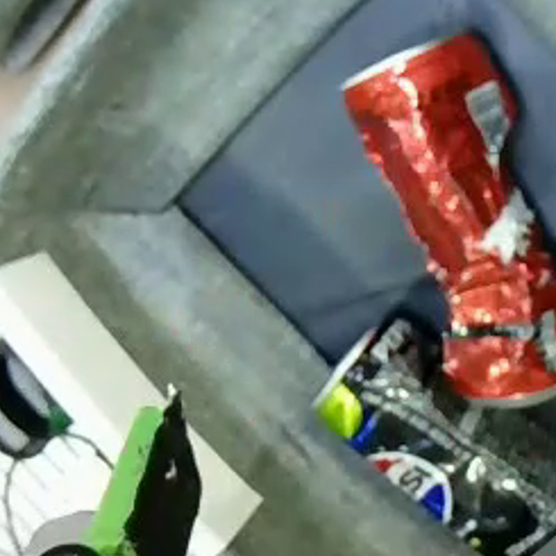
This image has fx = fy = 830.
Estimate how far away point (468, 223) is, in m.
0.269
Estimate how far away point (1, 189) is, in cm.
26.4
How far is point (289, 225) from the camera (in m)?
0.339
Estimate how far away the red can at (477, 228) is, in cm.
28.1
